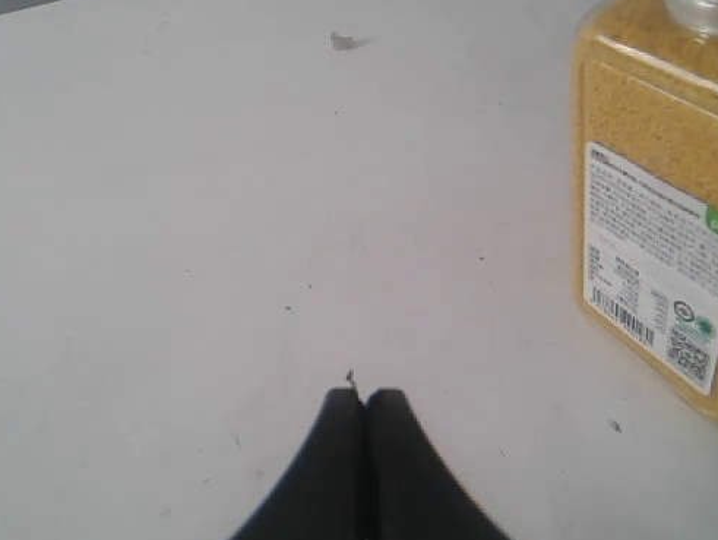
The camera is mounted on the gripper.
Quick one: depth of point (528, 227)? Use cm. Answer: 33.6
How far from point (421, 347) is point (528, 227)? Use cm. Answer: 8.3
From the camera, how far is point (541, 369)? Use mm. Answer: 279
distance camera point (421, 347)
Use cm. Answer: 29.8
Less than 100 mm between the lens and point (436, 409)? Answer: no
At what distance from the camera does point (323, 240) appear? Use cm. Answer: 35.9
